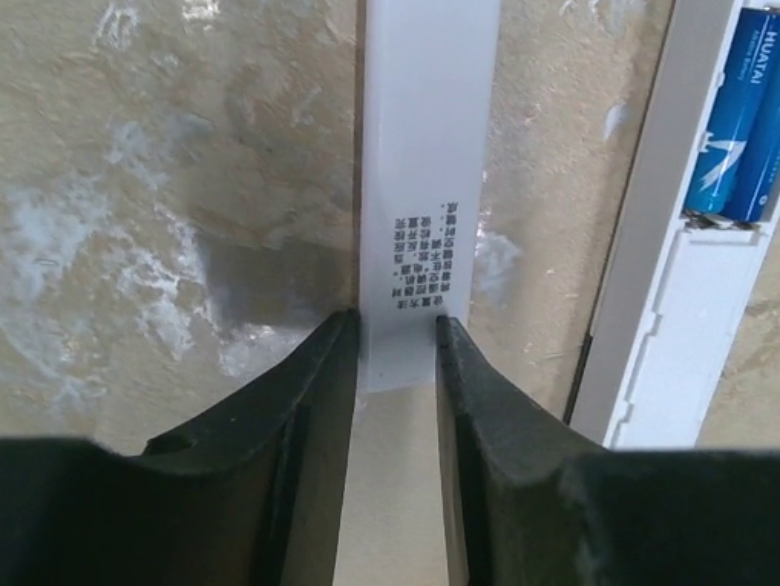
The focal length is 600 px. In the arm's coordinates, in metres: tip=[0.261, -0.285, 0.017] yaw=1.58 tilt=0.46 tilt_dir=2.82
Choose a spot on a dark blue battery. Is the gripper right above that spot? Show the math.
Dark blue battery: pixel (760, 29)
Going straight down, the gripper lands at: (395, 324)
Gap right in the picture ~ 0.072 m
Gap up in the picture ~ 0.070 m
Picture right, in the arm's axes = (cos(yaw), sin(yaw)) = (cos(1.58), sin(1.58)) = (-0.009, 1.000)
Picture up, in the arm's axes = (-sin(yaw), cos(yaw)) = (-1.000, -0.009)
Move = gap right * picture right + gap up * picture up = 0.072 * (-0.009, 1.000) + 0.070 * (-1.000, -0.009) = (-0.071, 0.071) m
New position = tip + move = (0.261, -0.285) + (-0.071, 0.071) = (0.190, -0.214) m
Length of the move = sqrt((-0.071)**2 + 0.071**2) = 0.100 m
Lined up (within 0.02 m)? 0.100 >= 0.02, so no
